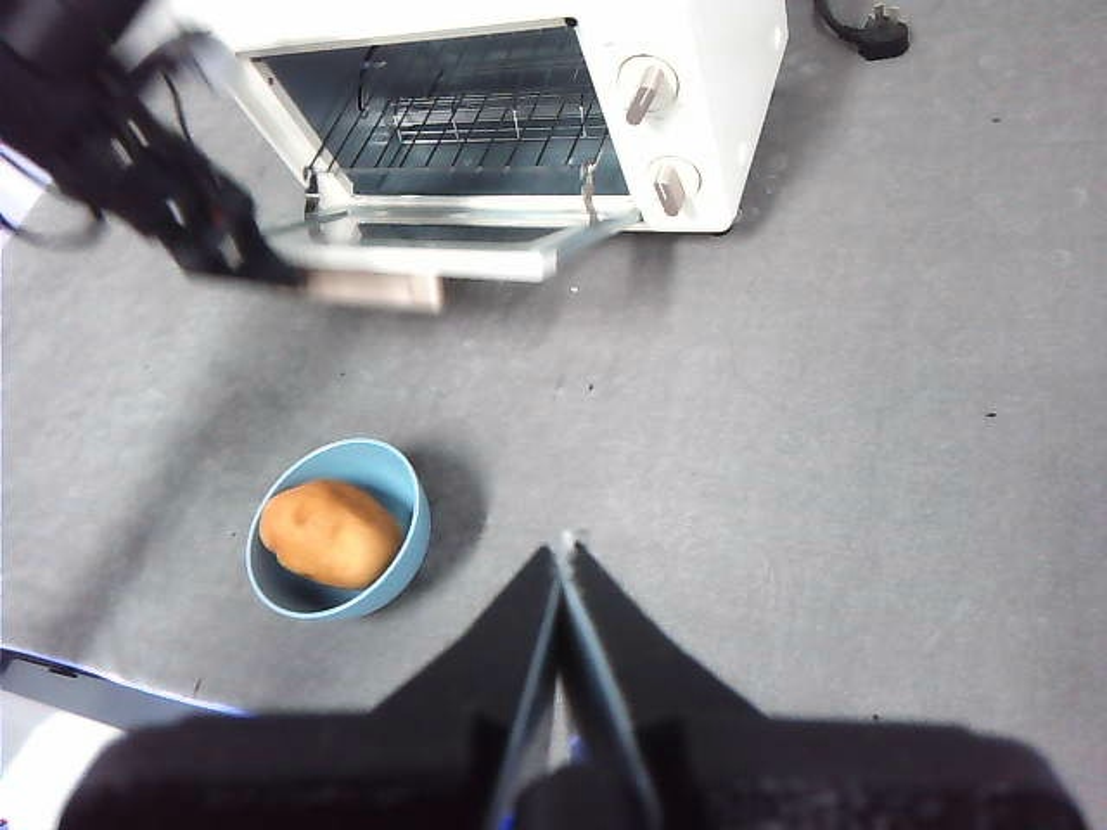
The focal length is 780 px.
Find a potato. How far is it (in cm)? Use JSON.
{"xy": [329, 531], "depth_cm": 47.7}
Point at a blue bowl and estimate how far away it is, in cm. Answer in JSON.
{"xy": [367, 462], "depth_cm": 53.0}
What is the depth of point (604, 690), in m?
0.086
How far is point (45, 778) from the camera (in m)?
0.522
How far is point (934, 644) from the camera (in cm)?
40.3
